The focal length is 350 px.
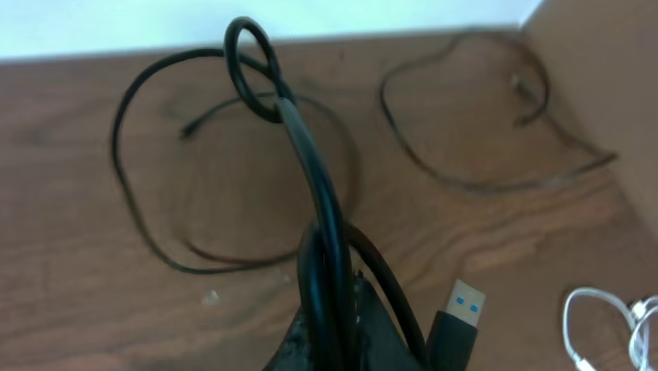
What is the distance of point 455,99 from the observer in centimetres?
48.3

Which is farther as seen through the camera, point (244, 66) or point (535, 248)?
point (244, 66)

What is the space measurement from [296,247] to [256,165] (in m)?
0.10

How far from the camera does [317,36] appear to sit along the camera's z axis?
1.568 feet

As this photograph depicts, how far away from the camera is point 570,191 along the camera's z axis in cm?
45.1

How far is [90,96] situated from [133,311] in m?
0.24

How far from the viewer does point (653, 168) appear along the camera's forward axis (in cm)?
42.8

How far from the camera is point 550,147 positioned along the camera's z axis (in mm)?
477

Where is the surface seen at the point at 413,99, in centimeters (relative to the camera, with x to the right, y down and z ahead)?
(11.3, -11.4, 47.0)

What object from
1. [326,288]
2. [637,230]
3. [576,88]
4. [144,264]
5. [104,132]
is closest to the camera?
[326,288]

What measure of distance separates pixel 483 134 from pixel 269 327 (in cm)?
35.5

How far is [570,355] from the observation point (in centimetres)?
36.1

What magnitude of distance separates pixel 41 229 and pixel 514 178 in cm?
51.8

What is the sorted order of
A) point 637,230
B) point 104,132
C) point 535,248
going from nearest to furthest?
1. point 104,132
2. point 535,248
3. point 637,230

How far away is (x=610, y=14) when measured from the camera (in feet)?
1.45

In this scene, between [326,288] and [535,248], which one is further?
[535,248]

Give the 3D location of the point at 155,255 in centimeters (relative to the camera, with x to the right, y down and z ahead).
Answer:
(-16.4, 6.6, 33.3)

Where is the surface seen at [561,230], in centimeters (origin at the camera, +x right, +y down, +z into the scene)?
(28.3, 5.5, 42.4)

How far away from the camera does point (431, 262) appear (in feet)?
1.24

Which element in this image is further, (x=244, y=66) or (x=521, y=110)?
(x=521, y=110)

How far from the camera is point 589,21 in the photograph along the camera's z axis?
0.47m

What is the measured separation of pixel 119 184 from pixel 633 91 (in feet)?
1.99

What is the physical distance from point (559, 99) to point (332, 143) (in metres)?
0.36
